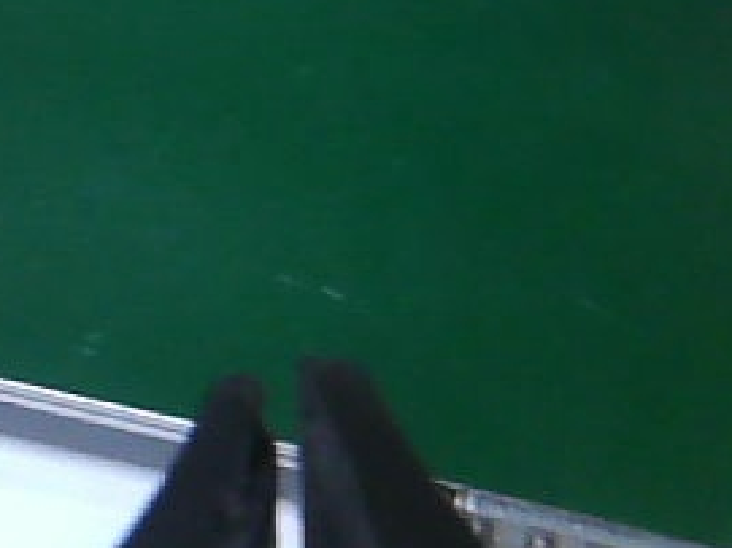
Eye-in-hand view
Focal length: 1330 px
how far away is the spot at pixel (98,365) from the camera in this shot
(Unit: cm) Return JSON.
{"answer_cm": 31.9}
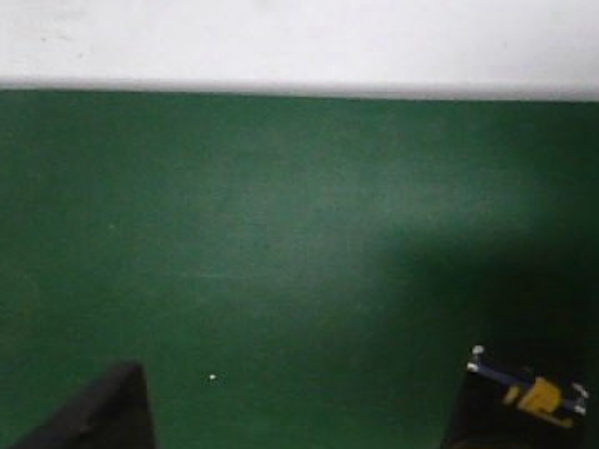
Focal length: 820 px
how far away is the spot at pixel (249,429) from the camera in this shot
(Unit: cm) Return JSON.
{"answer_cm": 23.9}
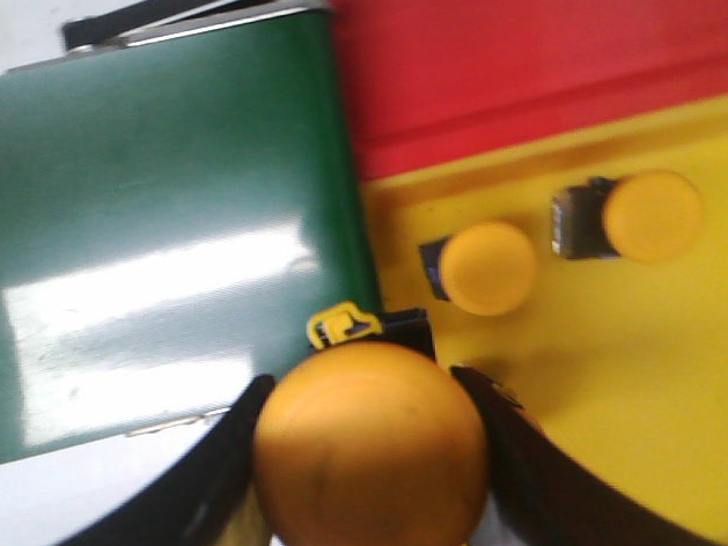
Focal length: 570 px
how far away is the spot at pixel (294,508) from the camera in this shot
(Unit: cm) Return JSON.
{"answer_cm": 8.2}
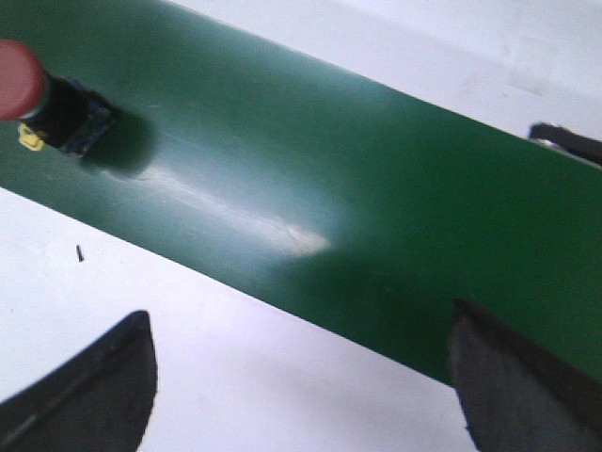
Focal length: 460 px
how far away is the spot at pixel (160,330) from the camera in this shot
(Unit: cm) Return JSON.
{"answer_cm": 34.0}
